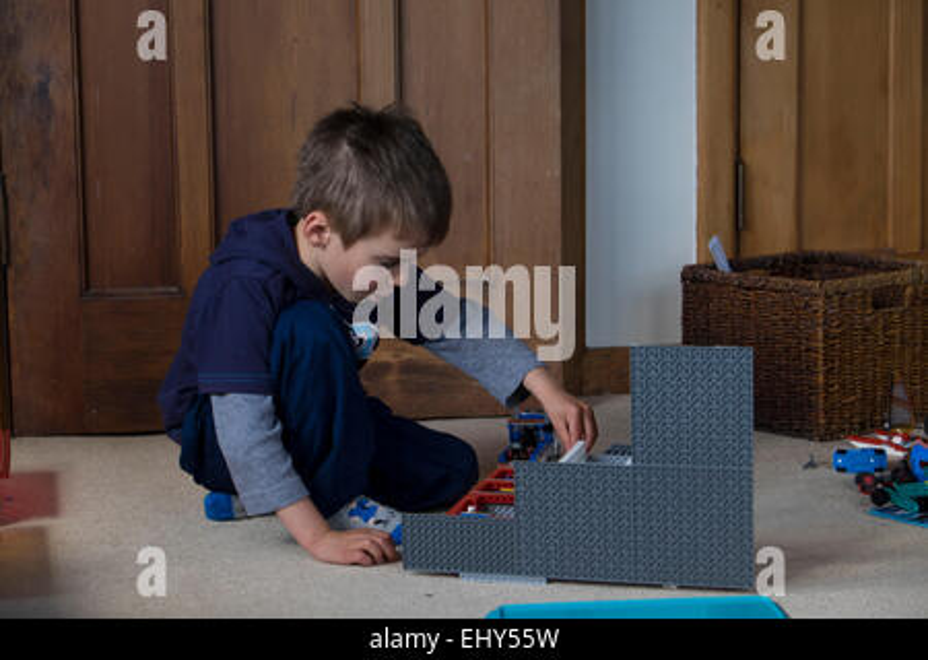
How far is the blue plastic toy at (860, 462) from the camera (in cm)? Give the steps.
Endpoints: (831, 462), (887, 460)
Real size ≈ 7.1 cm
Size in the image = √((887 - 831)² + (462 - 460)²) = 56 px
Focal length ≈ 2090 px
Distance from the camera = focal length × real size / size in the image = 2090 × 7.1 / 56 = 265.0 cm
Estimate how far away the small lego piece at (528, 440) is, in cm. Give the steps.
Endpoints: (500, 454), (558, 454)
Real size ≈ 7.4 cm
Size in the image = 558 - 500 = 58 px
Distance from the camera = focal length × real size / size in the image = 2090 × 7.4 / 58 = 266.7 cm
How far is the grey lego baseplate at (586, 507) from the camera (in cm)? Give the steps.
Endpoints: (405, 518), (754, 518)
Real size ≈ 36.5 cm
Size in the image = 754 - 405 = 349 px
Distance from the camera = focal length × real size / size in the image = 2090 × 36.5 / 349 = 218.6 cm
